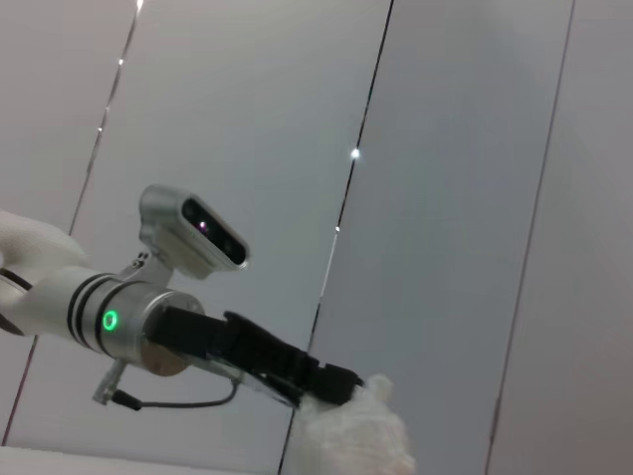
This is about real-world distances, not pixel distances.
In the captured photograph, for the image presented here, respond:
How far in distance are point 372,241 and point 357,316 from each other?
4.63 inches

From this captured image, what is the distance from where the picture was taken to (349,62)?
1.044 m

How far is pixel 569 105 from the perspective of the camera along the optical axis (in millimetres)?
687

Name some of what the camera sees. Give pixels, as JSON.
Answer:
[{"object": "paper ball", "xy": [351, 437]}]

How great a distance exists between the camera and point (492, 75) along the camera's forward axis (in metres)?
0.811

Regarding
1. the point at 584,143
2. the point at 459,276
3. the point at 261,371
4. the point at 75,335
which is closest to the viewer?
the point at 261,371

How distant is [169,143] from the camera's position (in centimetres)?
88.6

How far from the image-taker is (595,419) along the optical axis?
1.822 ft

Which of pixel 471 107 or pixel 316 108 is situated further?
pixel 316 108

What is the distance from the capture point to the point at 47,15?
80.9 cm

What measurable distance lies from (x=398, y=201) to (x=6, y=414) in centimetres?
60.3

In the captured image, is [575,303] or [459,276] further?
[459,276]

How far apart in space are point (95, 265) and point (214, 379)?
0.801 feet

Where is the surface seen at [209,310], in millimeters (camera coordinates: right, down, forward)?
(-161, 110, 912)

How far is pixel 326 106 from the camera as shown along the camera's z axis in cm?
102.0

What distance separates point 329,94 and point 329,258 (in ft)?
0.914

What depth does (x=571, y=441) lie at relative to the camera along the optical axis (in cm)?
56.9

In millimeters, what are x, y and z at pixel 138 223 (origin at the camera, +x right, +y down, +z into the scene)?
(-252, -20, 863)
